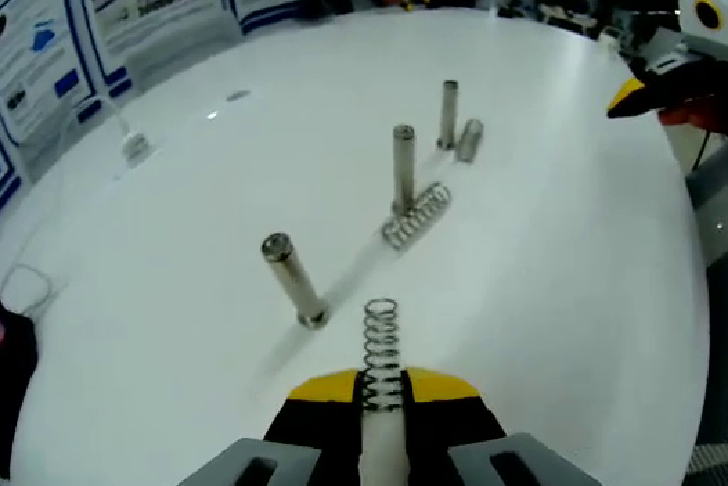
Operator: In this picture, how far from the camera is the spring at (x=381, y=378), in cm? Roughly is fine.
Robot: Depth: 12 centimetres.
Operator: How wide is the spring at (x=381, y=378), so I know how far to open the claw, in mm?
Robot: Approximately 16 millimetres.
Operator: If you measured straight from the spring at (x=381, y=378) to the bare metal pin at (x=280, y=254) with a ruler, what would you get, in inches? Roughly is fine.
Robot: Just about 3 inches.
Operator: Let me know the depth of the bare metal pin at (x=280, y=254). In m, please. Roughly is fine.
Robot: That's 0.10 metres.
